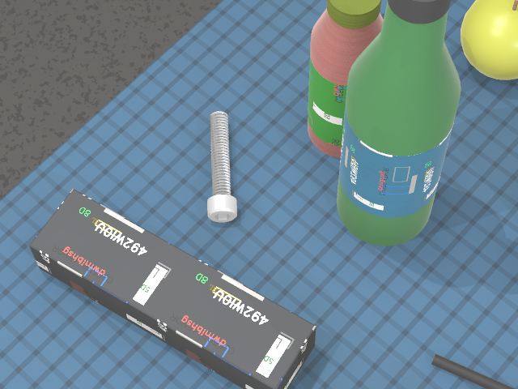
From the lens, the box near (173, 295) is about 67.5 cm away.
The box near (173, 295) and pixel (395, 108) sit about 17.7 cm from each other.
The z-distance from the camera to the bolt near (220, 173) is 73.6 cm.
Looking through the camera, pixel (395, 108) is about 59.2 cm away.
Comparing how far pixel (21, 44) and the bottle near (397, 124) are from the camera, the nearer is the bottle near (397, 124).
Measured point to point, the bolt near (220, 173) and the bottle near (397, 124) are 16.8 cm apart.
